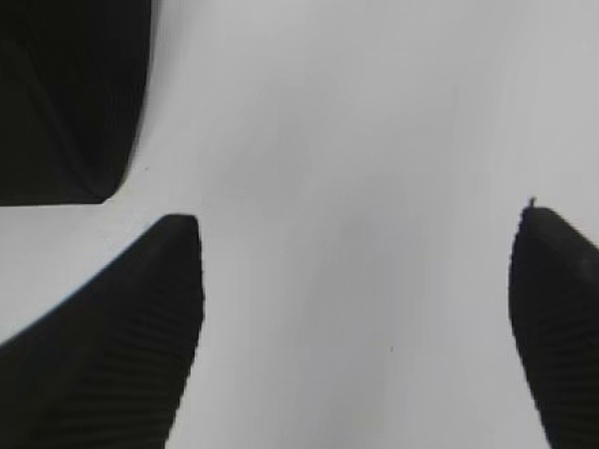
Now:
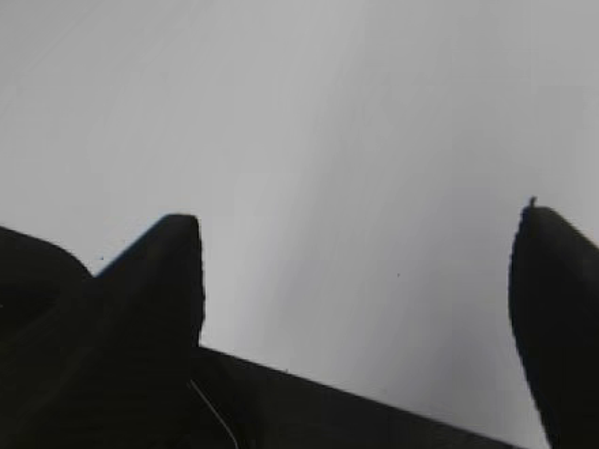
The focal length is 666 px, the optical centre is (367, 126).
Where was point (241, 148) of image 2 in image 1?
out of view
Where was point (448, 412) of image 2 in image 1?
out of view
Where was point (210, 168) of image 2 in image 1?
out of view
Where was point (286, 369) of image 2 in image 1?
out of view
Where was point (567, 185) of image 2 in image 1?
out of view
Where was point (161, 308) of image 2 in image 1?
on the gripper
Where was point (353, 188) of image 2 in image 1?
out of view
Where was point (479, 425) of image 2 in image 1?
out of view
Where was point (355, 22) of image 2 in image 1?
[277, 429]
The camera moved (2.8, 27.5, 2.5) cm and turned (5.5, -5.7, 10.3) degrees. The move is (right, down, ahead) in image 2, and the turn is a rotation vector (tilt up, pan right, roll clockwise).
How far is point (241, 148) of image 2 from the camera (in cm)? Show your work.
Match in image 1: out of view, so can't triangulate
Depth ≈ 33.4 cm
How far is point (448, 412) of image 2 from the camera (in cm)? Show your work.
Match in image 1: out of view, so can't triangulate
Depth ≈ 30.9 cm
